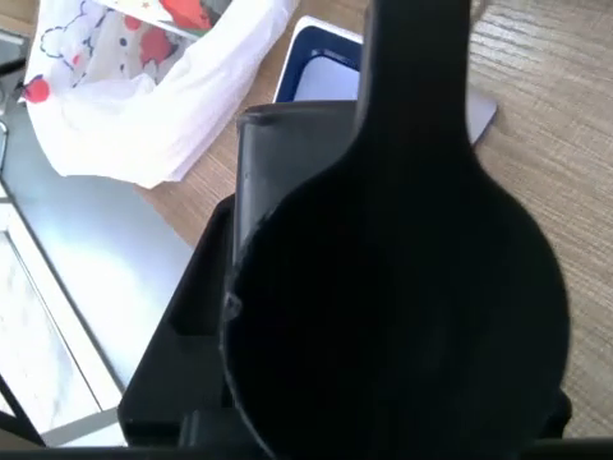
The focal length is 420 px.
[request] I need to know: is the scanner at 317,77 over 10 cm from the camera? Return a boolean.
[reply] True
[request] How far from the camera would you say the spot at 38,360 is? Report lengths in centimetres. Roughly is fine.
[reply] ~199 cm.
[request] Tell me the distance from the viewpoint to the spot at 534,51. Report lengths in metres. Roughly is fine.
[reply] ~0.20 m.
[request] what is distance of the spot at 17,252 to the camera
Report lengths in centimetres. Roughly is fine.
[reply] ~236 cm.
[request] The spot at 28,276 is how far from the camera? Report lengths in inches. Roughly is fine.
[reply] ~87 in.
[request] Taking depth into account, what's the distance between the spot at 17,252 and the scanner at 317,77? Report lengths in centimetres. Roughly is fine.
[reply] ~278 cm.
